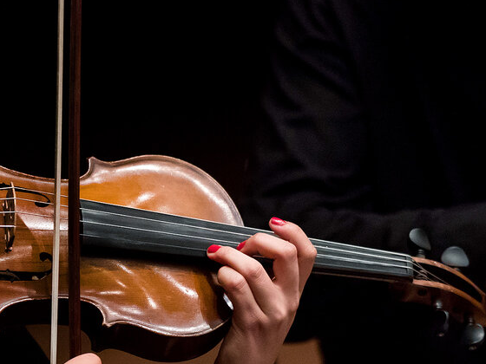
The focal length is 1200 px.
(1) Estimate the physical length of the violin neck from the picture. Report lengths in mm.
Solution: 256
